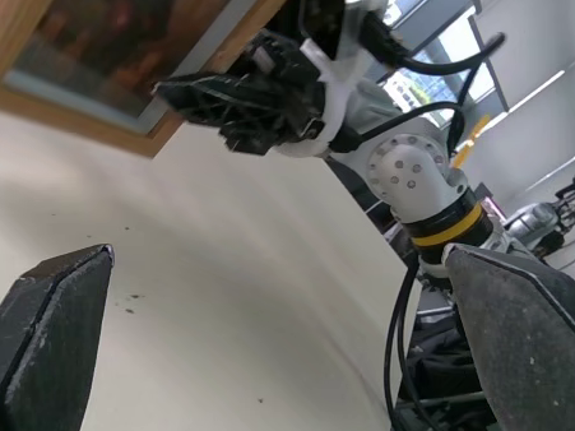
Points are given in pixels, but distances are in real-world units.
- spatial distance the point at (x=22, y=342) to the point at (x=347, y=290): 43.4 centimeters
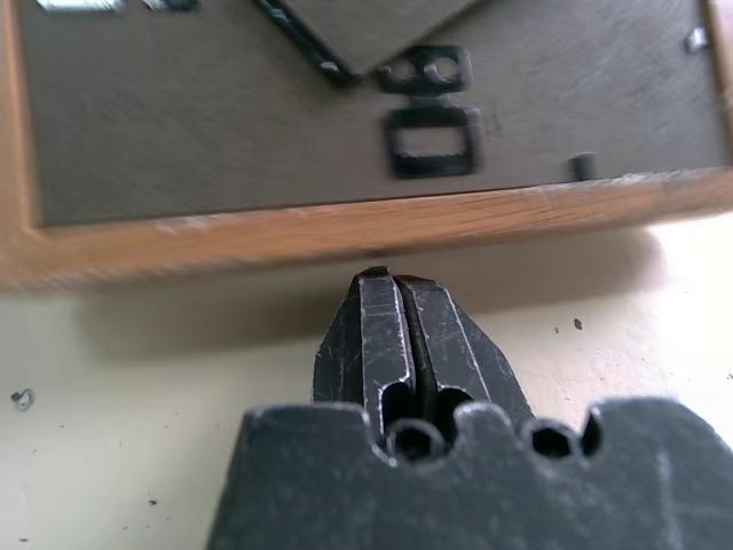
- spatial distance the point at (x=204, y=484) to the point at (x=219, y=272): 5.1 centimeters
